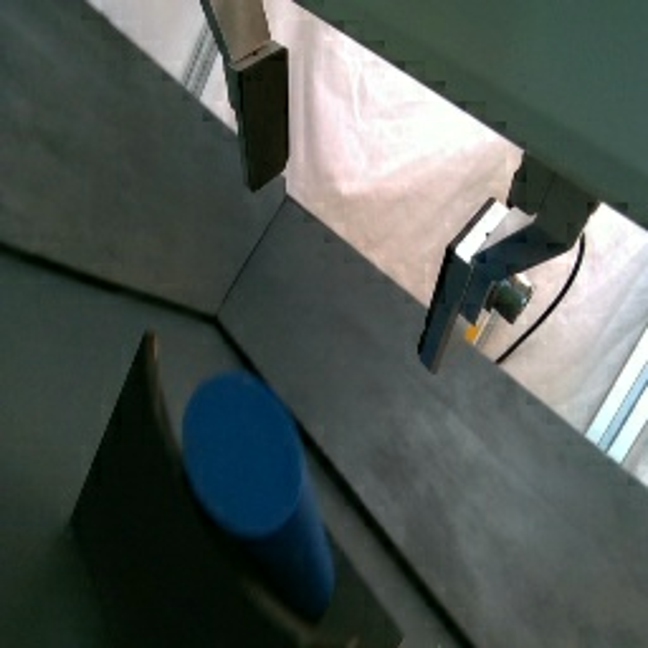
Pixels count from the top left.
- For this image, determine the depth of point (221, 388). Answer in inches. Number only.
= 5.8
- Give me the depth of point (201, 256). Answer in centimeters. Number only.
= 45.9
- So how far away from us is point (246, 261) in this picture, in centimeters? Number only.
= 52.5
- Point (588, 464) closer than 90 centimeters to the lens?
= Yes.
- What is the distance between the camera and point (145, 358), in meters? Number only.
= 0.162
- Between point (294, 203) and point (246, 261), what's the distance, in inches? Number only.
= 5.1
